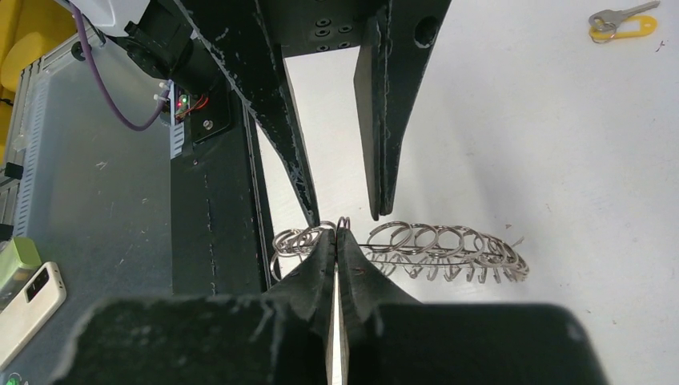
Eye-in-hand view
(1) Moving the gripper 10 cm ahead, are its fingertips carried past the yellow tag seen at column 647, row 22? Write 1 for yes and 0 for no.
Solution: 0
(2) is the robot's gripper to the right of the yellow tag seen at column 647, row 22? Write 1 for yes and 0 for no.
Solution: 0
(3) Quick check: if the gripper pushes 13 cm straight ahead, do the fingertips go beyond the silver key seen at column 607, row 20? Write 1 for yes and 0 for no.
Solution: 0
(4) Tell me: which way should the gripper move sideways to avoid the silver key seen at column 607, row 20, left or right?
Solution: Left
